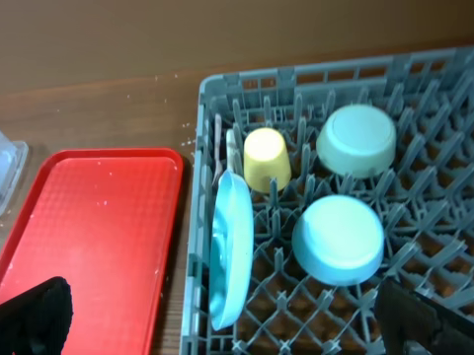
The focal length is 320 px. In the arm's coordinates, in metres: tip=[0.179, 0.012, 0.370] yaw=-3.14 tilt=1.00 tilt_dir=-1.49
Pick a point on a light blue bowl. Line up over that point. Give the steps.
Light blue bowl: at (339, 231)
Going straight down, the gripper lands: below the picture
Error right in the picture: about 0.105 m
Error up in the picture: about 0.132 m
Picture right, in the arm's axes = (cos(yaw), sin(yaw)) = (cos(-3.14), sin(-3.14)) = (-1.000, -0.002)
Picture up, in the arm's axes = (-sin(yaw), cos(yaw)) = (0.002, -1.000)
Move = error right * picture right + error up * picture up = 0.105 * (-1.000, -0.002) + 0.132 * (0.002, -1.000) = (-0.105, -0.132) m
Target = tip + move = (0.179, 0.012) + (-0.105, -0.132) = (0.074, -0.120) m
Length of the move = sqrt((-0.105)^2 + (-0.132)^2) = 0.169 m
Lined up before moving (within 0.02 m)? 0.169 >= 0.02, so no
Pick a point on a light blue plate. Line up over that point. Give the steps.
Light blue plate: at (236, 235)
Going straight down, the gripper lands: below the picture
Error right in the picture: about -0.012 m
Error up in the picture: about 0.092 m
Picture right, in the arm's axes = (cos(yaw), sin(yaw)) = (cos(-3.14), sin(-3.14)) = (-1.000, -0.002)
Picture up, in the arm's axes = (-sin(yaw), cos(yaw)) = (0.002, -1.000)
Move = error right * picture right + error up * picture up = -0.012 * (-1.000, -0.002) + 0.092 * (0.002, -1.000) = (0.012, -0.092) m
Target = tip + move = (0.179, 0.012) + (0.012, -0.092) = (0.191, -0.080) m
Length of the move = sqrt(0.012^2 + (-0.092)^2) = 0.093 m
Lined up before moving (within 0.02 m)? 0.093 >= 0.02, so no
